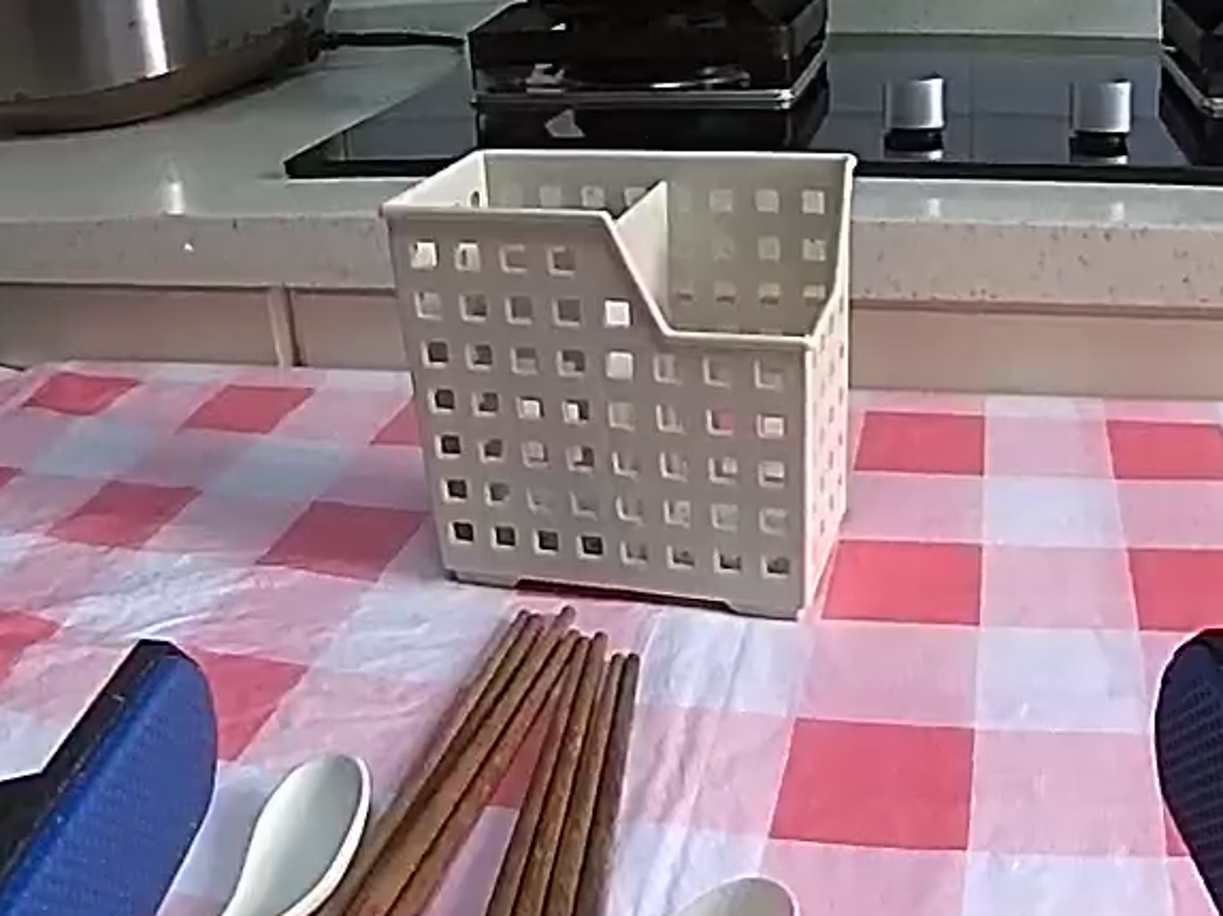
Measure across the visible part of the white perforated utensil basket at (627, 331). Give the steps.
True size ≈ 16.2 cm
Edges: (616, 591), (620, 157)
Size in the image = sqrt((620 - 616)^2 + (591 - 157)^2) = 434 px
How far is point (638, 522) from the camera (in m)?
0.458
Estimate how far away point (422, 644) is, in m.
0.452
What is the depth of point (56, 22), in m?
0.877
